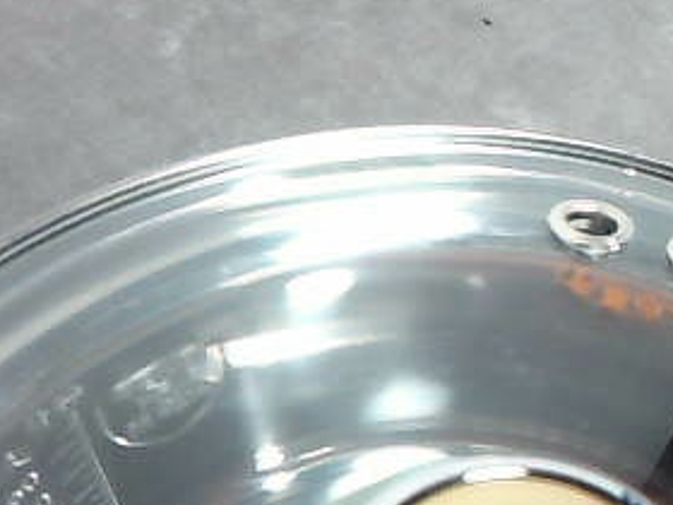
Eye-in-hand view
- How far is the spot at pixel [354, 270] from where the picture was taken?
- I'd say 20.4 cm.
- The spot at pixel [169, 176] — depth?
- It's 21.1 cm away.
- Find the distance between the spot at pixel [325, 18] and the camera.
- It's about 44.5 cm away.
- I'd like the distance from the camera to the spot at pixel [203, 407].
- Estimated at 20.5 cm.
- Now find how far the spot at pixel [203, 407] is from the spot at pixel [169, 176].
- That's roughly 4.3 cm.
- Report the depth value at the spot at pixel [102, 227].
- Depth: 20.7 cm.
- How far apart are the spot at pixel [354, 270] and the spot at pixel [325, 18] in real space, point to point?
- Straight line: 25.9 cm.
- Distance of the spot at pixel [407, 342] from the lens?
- 20.4 cm or so.
